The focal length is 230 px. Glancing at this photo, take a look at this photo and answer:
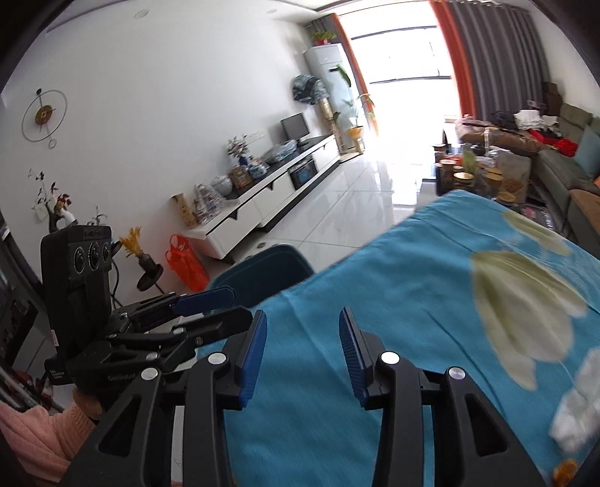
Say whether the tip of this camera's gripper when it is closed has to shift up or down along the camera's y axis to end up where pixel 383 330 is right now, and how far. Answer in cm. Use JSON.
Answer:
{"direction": "down", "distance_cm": 2.4}

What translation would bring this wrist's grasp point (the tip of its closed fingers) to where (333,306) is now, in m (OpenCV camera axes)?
(0.030, 0.009, 0.089)

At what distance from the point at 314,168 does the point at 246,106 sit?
3.147 feet

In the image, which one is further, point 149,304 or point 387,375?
point 149,304

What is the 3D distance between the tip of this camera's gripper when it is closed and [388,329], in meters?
0.09

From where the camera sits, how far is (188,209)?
1.53m

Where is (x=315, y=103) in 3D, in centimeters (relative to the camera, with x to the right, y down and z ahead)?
(17.1, -201.3, 246.6)

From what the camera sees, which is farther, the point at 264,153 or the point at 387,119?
the point at 387,119

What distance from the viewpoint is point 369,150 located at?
286.1cm

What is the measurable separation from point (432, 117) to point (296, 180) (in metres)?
2.75

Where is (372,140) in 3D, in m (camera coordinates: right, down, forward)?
(1.041, -1.763, 2.961)

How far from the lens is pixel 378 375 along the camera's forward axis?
0.234ft

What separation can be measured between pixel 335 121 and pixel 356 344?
10.314 ft

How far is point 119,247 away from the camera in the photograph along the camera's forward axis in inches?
40.58

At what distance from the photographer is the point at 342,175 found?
2.37m

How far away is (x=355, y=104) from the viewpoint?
100.07 inches

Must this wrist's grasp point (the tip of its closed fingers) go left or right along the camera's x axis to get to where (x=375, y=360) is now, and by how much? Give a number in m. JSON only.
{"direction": "right", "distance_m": 0.026}

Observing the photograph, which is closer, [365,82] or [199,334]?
[199,334]

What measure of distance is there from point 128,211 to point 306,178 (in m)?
1.61

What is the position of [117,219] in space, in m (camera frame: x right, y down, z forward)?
(-1.261, -0.274, 1.181)

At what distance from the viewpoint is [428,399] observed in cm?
6.2

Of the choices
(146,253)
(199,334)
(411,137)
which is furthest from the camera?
(411,137)

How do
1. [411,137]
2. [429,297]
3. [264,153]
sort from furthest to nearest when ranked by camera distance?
[411,137], [264,153], [429,297]

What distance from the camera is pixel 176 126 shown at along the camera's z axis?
1381 mm

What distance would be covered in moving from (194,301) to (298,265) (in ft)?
0.74

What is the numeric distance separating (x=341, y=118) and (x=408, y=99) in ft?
4.51

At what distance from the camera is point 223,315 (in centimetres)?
13.8
